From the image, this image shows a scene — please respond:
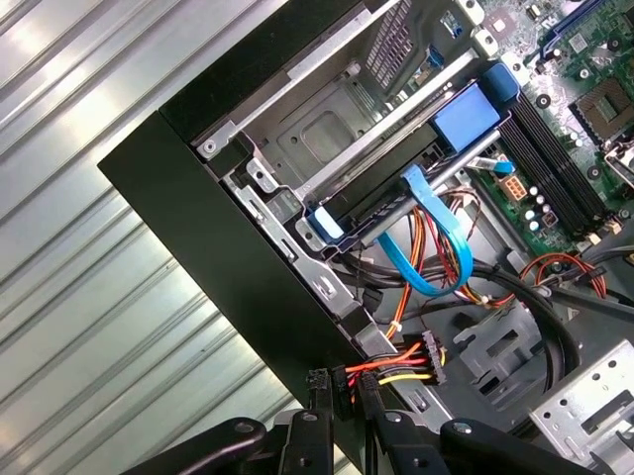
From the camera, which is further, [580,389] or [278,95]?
[580,389]

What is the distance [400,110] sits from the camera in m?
0.184

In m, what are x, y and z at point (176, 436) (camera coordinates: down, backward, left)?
(0.176, -0.351, 0.127)

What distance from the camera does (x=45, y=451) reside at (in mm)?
348

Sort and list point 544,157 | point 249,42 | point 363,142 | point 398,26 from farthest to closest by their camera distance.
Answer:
point 544,157 → point 398,26 → point 363,142 → point 249,42

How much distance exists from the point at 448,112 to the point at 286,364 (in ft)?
0.450

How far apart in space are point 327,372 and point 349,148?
10.1 centimetres

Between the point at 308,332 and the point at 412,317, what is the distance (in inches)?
7.69

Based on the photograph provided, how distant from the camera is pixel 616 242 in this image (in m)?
0.342

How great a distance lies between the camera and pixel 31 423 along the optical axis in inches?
13.60

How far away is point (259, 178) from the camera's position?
18.1 centimetres

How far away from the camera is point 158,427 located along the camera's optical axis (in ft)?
1.149

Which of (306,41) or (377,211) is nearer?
(306,41)

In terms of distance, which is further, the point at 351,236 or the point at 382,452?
the point at 351,236

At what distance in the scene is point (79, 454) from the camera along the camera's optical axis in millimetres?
349

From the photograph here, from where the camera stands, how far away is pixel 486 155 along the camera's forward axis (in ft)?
1.037

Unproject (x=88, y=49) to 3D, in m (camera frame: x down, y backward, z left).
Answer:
(-0.162, -0.325, 0.192)

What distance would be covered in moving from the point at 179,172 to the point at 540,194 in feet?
0.963

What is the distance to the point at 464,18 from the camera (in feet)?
0.592

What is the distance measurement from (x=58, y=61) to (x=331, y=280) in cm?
31.7

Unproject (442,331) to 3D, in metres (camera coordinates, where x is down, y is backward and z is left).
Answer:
(0.080, -0.352, -0.113)

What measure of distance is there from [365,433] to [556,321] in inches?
7.53

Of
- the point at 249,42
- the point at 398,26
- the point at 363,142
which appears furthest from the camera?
the point at 398,26
